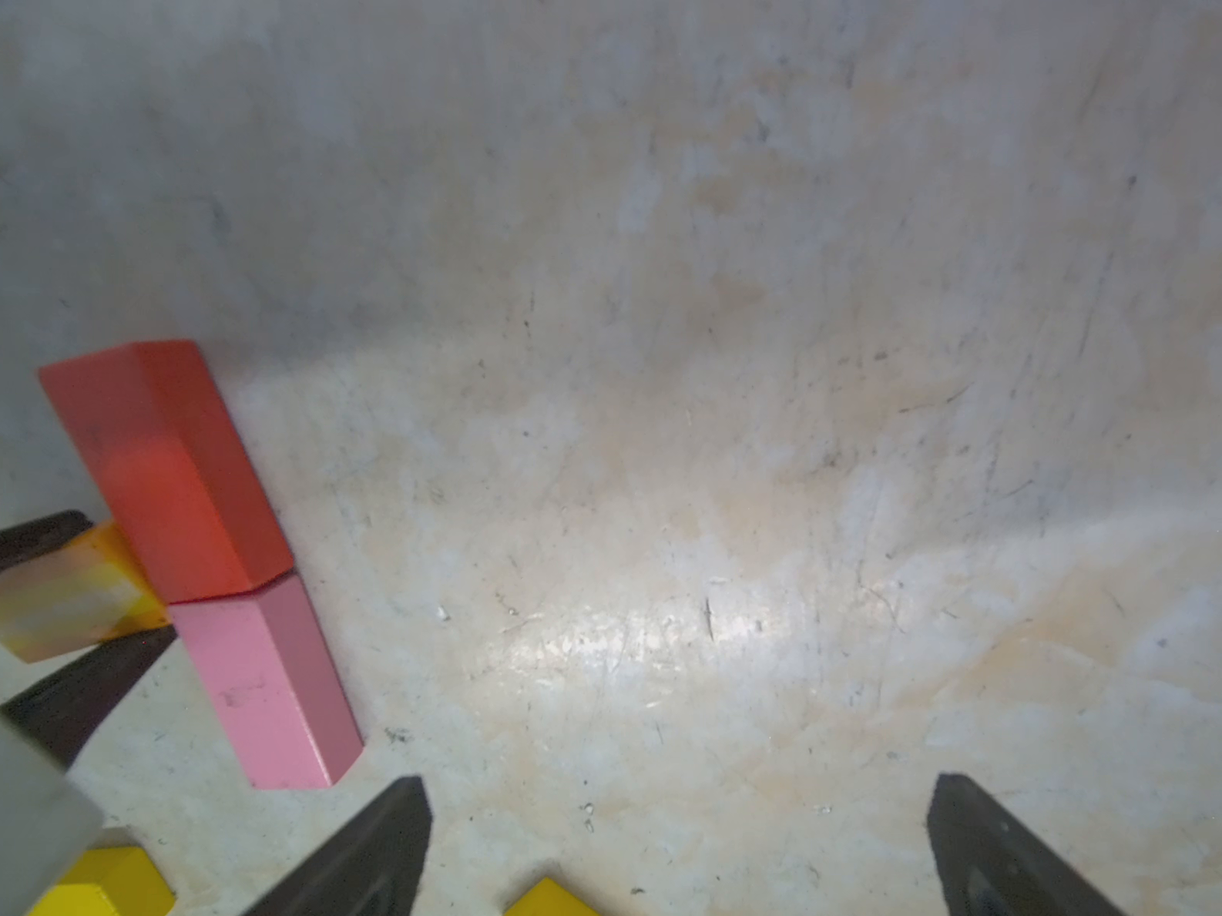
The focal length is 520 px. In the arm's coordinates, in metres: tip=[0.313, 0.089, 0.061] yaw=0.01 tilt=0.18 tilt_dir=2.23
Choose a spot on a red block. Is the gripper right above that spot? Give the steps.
Red block: pixel (135, 399)
Going straight down, the gripper lands at: (707, 625)
Error right in the image ~ -0.131 m
Error up in the image ~ 0.056 m
Image right, in the arm's axes = (cos(yaw), sin(yaw)) = (cos(0.01), sin(0.01)) = (1.000, 0.010)
Image up, in the arm's axes = (-sin(yaw), cos(yaw)) = (-0.010, 1.000)
Move = error right * image right + error up * image up = -0.131 * (1.000, 0.010) + 0.056 * (-0.010, 1.000) = (-0.132, 0.055) m
New position = tip + move = (0.313, 0.089) + (-0.132, 0.055) = (0.181, 0.144) m
Length of the move = sqrt((-0.132)**2 + 0.055**2) = 0.143 m
Lined up (within 0.02 m)? 0.143 >= 0.02, so no
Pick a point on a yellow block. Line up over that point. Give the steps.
Yellow block: pixel (110, 890)
Going straight down, the gripper lands at: (707, 625)
Error right in the image ~ -0.207 m
Error up in the image ~ -0.108 m
Image right, in the arm's axes = (cos(yaw), sin(yaw)) = (cos(0.01), sin(0.01)) = (1.000, 0.010)
Image up, in the arm's axes = (-sin(yaw), cos(yaw)) = (-0.010, 1.000)
Move = error right * image right + error up * image up = -0.207 * (1.000, 0.010) + (-0.108) * (-0.010, 1.000) = (-0.206, -0.110) m
New position = tip + move = (0.313, 0.089) + (-0.206, -0.110) = (0.107, -0.021) m
Length of the move = sqrt((-0.206)**2 + (-0.110)**2) = 0.234 m
Lined up already (within 0.02 m)? 0.234 >= 0.02, so no
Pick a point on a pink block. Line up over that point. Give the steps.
Pink block: pixel (254, 640)
Going straight down, the gripper lands at: (707, 625)
Error right in the image ~ -0.122 m
Error up in the image ~ -0.005 m
Image right, in the arm's axes = (cos(yaw), sin(yaw)) = (cos(0.01), sin(0.01)) = (1.000, 0.010)
Image up, in the arm's axes = (-sin(yaw), cos(yaw)) = (-0.010, 1.000)
Move = error right * image right + error up * image up = -0.122 * (1.000, 0.010) + (-0.005) * (-0.010, 1.000) = (-0.122, -0.006) m
New position = tip + move = (0.313, 0.089) + (-0.122, -0.006) = (0.191, 0.083) m
Length of the move = sqrt((-0.122)**2 + (-0.006)**2) = 0.122 m
Lined up already (within 0.02 m)? 0.122 >= 0.02, so no
